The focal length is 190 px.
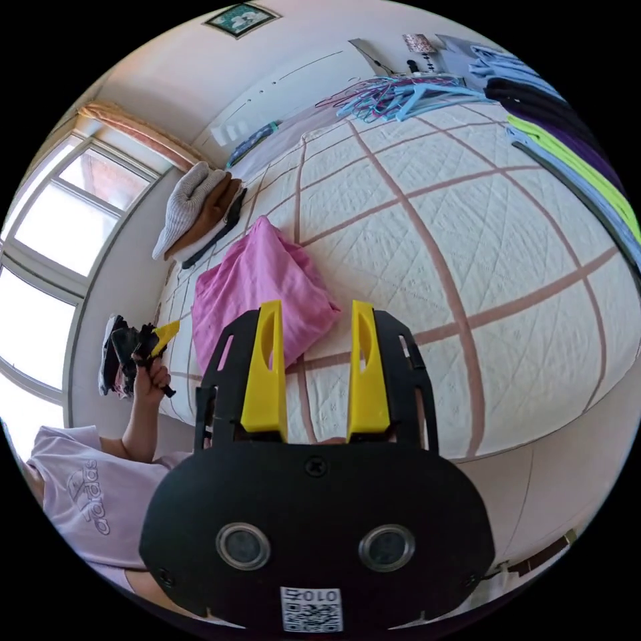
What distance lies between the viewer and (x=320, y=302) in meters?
0.198

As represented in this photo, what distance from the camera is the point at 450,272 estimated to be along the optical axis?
0.157 meters

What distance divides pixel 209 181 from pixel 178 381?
0.643 meters

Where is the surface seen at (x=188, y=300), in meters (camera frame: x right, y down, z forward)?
(-0.448, -0.090, 0.539)

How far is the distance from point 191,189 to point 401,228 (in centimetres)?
62.9

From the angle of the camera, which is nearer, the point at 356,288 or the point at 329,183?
the point at 356,288

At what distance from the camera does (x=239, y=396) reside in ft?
0.221

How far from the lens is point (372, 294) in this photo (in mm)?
199

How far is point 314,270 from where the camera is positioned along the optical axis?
0.803 ft

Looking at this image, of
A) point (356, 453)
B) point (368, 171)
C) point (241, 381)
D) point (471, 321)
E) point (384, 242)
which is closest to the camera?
point (356, 453)

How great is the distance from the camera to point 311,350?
8.69 inches

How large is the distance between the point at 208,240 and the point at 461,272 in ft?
2.234

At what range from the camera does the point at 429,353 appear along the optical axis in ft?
0.504

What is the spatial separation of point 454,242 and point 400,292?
0.281 ft

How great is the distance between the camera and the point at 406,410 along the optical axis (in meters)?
0.064

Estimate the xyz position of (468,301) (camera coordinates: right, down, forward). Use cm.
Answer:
(13.9, -2.4, 14.2)

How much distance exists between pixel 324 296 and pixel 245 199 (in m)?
0.604

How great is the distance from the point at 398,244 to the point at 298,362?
0.611 feet

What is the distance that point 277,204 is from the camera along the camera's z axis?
389mm

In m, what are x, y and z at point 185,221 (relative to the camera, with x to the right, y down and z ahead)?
(-0.409, -0.322, 0.426)

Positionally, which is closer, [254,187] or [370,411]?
[370,411]

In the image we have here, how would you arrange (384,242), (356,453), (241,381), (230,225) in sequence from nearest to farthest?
1. (356,453)
2. (241,381)
3. (384,242)
4. (230,225)

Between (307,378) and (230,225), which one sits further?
(230,225)
